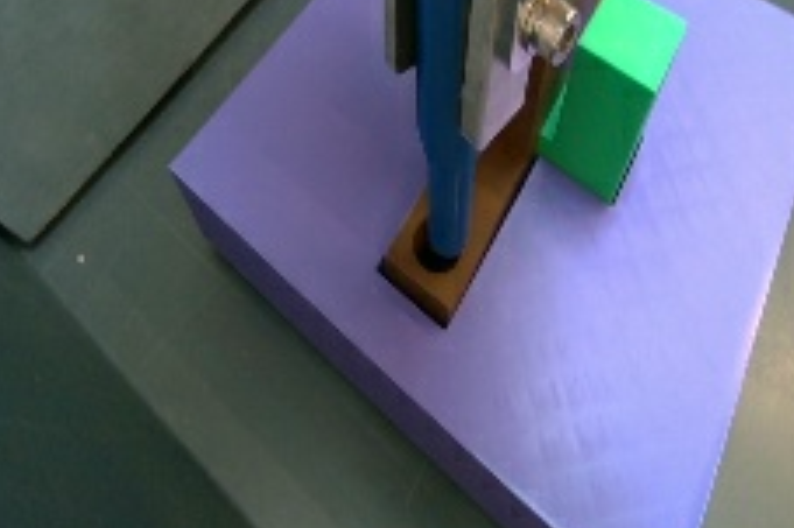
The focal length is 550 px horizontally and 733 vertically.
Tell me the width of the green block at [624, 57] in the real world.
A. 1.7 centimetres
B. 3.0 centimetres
B
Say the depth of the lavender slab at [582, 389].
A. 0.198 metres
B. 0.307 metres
A
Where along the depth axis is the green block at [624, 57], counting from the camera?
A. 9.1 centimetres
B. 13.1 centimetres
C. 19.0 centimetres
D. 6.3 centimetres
C
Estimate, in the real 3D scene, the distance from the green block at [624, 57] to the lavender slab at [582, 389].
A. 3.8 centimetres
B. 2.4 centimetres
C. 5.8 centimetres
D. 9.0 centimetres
D
